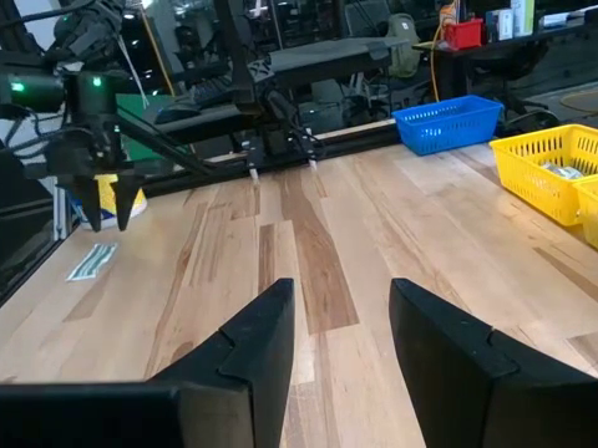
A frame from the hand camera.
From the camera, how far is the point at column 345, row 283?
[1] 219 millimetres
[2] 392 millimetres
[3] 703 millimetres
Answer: [2]
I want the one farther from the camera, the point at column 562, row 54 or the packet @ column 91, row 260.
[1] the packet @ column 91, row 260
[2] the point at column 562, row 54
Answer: [2]
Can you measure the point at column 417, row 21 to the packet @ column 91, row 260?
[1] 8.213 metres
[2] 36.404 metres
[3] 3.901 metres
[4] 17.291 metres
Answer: [3]
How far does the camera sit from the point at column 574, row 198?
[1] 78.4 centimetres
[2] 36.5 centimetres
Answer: [2]
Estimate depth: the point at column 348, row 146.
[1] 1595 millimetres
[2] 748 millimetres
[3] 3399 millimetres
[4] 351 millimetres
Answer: [2]
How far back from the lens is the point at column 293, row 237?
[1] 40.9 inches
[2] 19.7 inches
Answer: [2]
